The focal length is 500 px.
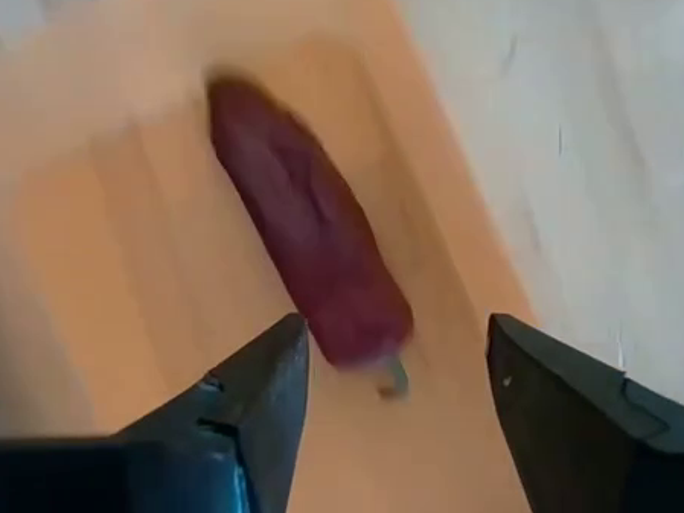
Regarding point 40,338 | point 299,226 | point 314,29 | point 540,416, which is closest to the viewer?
point 540,416

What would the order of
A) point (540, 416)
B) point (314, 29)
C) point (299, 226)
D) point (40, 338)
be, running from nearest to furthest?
1. point (540, 416)
2. point (299, 226)
3. point (314, 29)
4. point (40, 338)

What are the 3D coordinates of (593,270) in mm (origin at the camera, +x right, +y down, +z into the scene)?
(99, 5, 192)

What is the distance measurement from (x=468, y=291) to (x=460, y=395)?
0.141ft

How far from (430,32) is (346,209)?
0.266 ft

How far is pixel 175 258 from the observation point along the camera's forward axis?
0.214 meters

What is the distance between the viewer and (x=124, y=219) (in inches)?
8.49

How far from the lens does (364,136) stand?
0.199 meters

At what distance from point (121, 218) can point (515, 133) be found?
0.168 m

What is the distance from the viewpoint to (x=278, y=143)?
0.176 m

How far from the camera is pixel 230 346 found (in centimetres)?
21.4

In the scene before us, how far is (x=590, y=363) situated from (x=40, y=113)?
23.4cm

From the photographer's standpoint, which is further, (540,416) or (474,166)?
(474,166)

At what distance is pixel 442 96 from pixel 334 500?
17.4 centimetres

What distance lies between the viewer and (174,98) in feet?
0.685

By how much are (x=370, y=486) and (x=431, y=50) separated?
0.181 m

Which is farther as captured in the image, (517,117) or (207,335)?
(207,335)

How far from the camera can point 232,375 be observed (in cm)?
7.5

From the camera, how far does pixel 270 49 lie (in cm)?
20.2

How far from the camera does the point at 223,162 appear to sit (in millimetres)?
188

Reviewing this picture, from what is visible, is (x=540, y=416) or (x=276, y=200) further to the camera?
(x=276, y=200)

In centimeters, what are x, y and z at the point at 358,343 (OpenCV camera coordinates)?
(0.6, 3.1, 17.6)

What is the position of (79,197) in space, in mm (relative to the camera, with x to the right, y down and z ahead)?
(-113, -26, 218)
